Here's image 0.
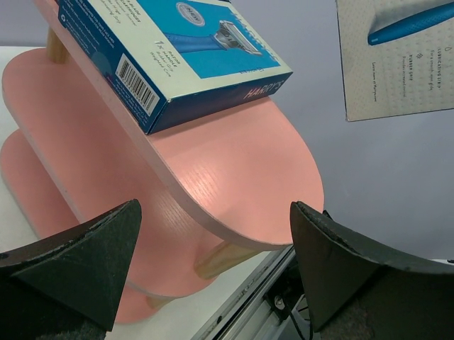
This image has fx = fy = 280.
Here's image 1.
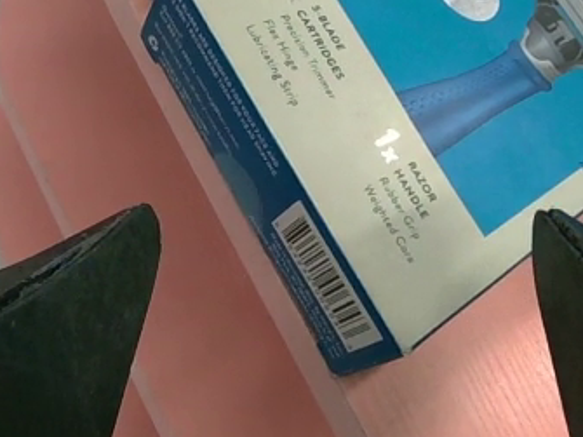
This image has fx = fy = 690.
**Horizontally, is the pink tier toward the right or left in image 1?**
right

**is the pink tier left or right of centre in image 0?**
left

